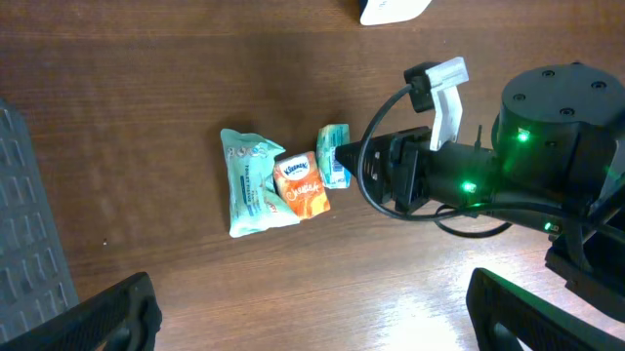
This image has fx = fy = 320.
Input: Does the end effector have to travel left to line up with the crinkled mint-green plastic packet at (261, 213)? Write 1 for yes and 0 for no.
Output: 1
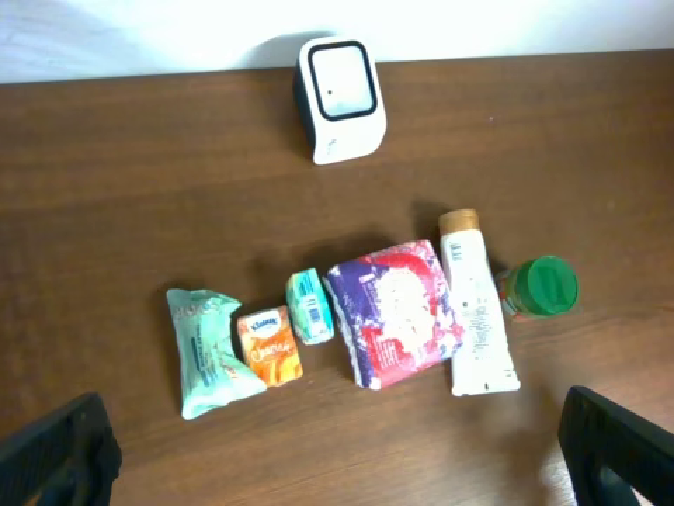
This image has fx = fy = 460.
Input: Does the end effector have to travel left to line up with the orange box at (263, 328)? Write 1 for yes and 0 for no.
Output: 1
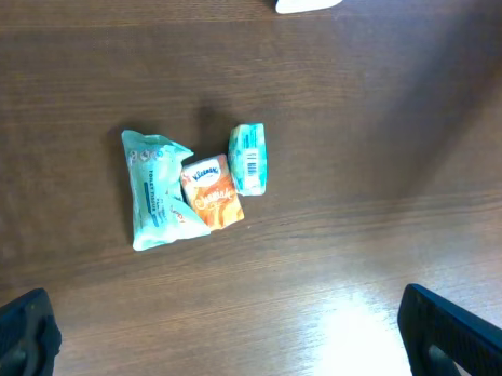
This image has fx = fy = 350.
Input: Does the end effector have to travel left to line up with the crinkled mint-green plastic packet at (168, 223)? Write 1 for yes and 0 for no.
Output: 1
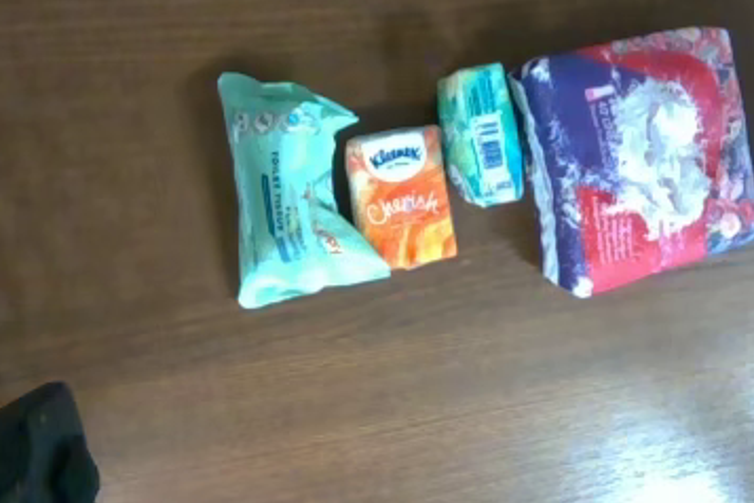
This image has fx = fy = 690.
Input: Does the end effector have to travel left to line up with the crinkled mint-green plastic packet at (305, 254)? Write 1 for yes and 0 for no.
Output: 1
